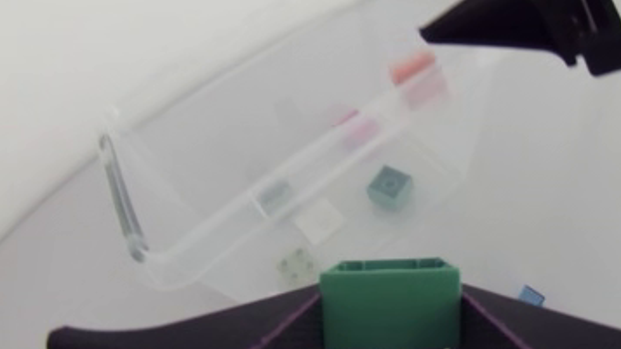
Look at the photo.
- the surface at (x=127, y=285) distance from lens: 0.396 m.
- the green brick seen at (x=390, y=306) observed depth: 0.085 m.
- the surface at (x=505, y=65) distance from lens: 0.447 m.
- sensor-to-surface at (x=256, y=202) distance: 0.184 m.
- distance camera to the surface at (x=326, y=23): 0.354 m.
- line length the surface at (x=505, y=65) to the green brick seen at (x=390, y=306): 0.461 m.
- true distance the surface at (x=373, y=131) to the surface at (x=291, y=96): 0.195 m.
